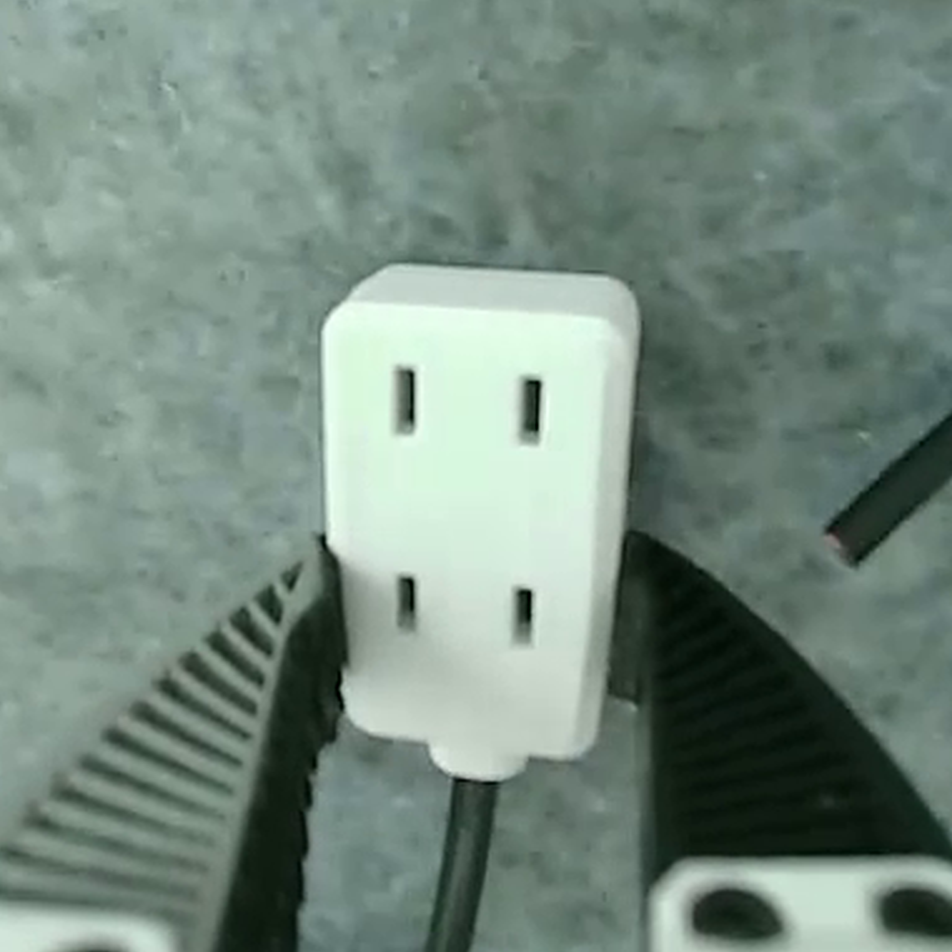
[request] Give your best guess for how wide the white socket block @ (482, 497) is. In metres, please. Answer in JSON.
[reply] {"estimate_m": 0.030}
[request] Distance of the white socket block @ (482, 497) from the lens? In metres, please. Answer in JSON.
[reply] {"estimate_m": 0.109}
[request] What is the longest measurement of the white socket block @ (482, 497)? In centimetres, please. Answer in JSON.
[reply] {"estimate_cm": 5.4}
